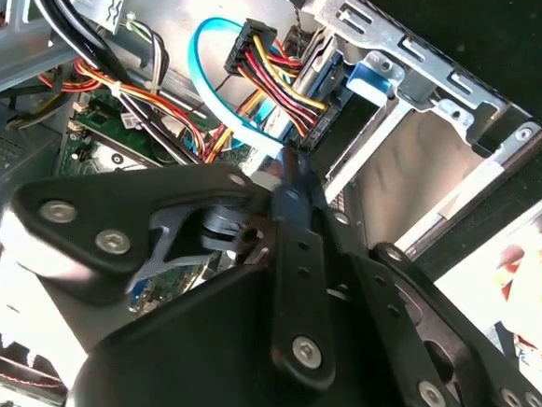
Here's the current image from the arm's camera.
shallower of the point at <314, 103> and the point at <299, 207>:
the point at <299, 207>
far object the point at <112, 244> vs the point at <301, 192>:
the point at <301, 192>
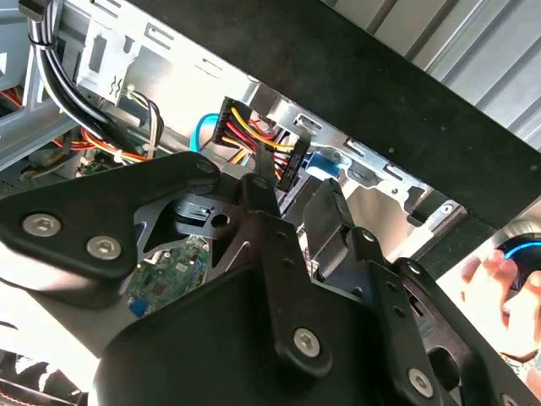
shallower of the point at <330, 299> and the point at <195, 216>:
the point at <330, 299>
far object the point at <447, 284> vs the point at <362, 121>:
the point at <447, 284>
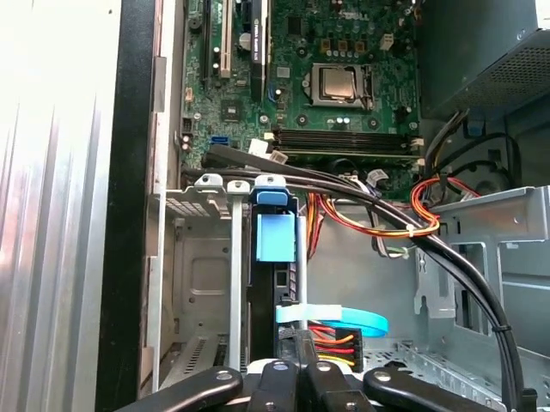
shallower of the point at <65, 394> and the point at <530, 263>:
the point at <530, 263>
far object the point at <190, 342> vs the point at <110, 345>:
the point at <190, 342>
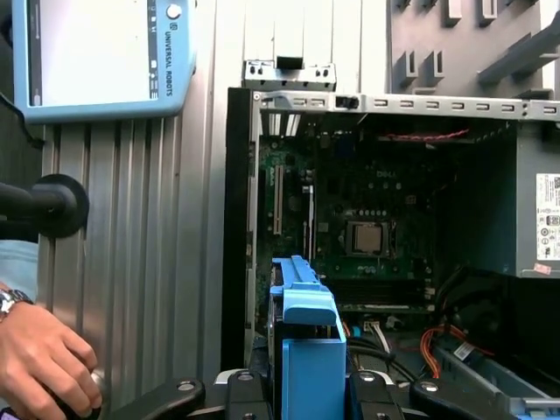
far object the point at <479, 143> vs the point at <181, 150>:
the point at <181, 150>
